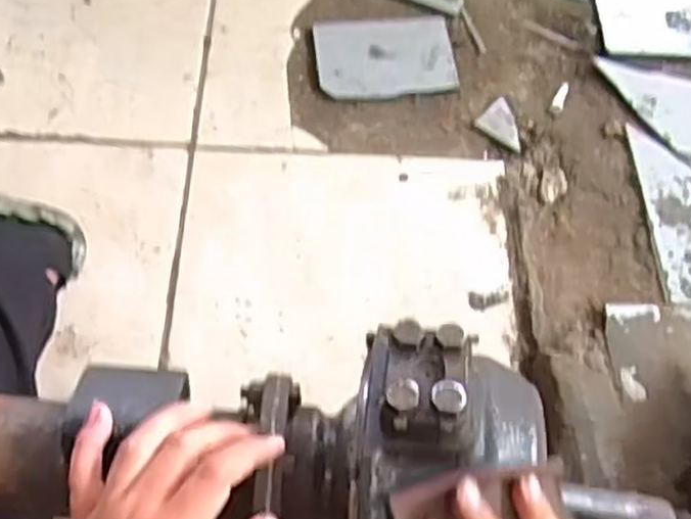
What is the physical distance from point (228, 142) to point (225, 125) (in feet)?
0.093

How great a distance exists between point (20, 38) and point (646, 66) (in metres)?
0.847

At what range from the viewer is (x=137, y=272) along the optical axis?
0.938m

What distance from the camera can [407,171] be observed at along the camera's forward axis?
1.017 metres

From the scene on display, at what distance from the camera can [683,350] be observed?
896 mm

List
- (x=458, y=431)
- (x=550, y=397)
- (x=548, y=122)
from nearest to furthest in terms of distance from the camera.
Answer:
(x=458, y=431) → (x=550, y=397) → (x=548, y=122)

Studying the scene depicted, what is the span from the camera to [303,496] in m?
0.499

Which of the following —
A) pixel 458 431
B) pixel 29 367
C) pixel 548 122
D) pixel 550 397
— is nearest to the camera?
pixel 458 431

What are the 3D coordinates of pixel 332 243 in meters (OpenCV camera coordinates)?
(-0.015, -0.019, 0.971)

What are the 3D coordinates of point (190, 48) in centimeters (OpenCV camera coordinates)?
(-21.0, -28.6, 109.8)

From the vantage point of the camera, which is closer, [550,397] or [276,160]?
[550,397]

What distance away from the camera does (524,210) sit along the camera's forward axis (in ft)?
3.244

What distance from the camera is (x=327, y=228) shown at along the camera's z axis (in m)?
0.981

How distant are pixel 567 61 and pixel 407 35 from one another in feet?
0.737

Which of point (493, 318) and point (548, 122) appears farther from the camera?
point (548, 122)

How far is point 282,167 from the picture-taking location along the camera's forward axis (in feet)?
3.333

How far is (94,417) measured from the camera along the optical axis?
47.2 centimetres

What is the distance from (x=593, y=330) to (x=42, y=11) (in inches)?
32.94

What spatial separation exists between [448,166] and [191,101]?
13.56 inches

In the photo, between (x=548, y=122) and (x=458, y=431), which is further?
(x=548, y=122)

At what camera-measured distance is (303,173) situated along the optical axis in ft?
3.325

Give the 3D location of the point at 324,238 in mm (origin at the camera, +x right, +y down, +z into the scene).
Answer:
(-25, -25, 974)

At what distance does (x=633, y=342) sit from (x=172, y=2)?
0.760m
